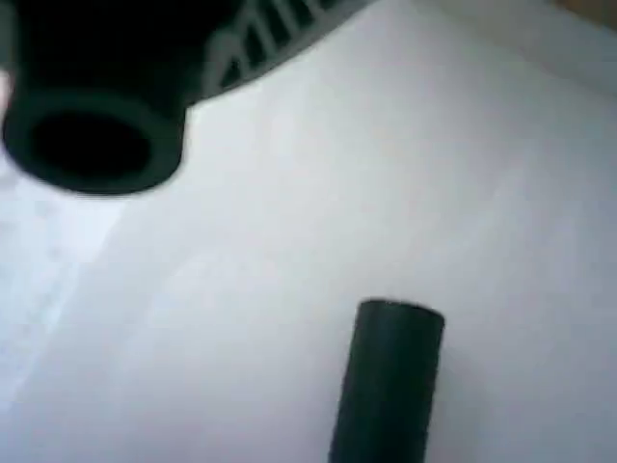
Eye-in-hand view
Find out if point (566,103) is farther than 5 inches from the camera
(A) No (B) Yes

B

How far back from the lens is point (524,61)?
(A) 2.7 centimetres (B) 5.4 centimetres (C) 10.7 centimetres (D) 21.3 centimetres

D

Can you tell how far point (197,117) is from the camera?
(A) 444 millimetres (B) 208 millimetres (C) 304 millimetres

B

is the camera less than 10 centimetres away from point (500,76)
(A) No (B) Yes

A

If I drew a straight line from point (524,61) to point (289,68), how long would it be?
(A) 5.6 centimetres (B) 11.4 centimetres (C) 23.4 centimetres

B

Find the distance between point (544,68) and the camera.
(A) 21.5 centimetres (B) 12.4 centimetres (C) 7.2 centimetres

A

